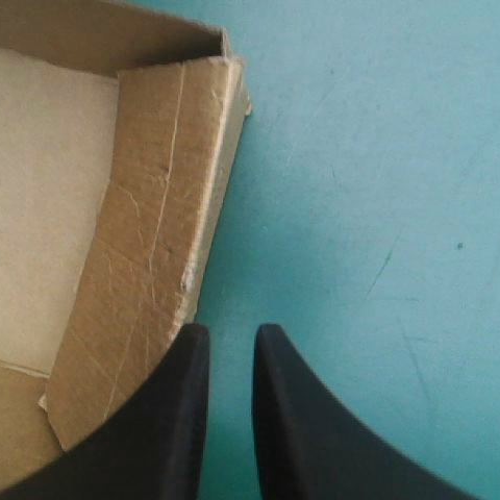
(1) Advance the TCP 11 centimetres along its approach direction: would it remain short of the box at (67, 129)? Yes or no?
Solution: Yes.
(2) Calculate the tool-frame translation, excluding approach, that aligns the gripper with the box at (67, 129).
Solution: Left: 90 millimetres, up: 22 millimetres.
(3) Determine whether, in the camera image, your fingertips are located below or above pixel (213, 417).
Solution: Above.
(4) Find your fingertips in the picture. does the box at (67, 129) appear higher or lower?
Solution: Higher.
